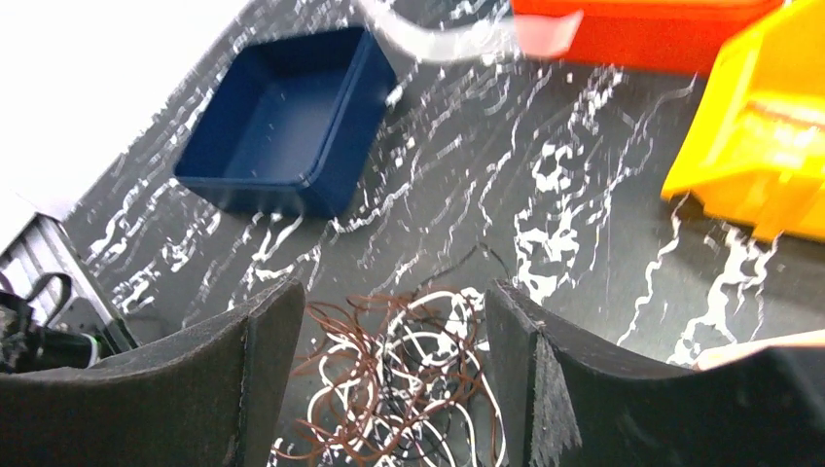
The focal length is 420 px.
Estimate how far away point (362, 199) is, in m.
0.39
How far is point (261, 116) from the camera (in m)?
0.50
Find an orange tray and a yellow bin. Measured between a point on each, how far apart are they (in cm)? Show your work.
Orange tray: pixel (645, 34), depth ≈ 30.2 cm
Yellow bin: pixel (748, 165), depth ≈ 20.2 cm
Difference across the image ≈ 11.2 cm
Depth difference = 30.2 - 20.2 = 10.0 cm
Straight-line distance = √(difference across the image² + depth difference²) = √(11.2² + 10.0²) = 15.0 cm
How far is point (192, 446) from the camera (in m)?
0.07
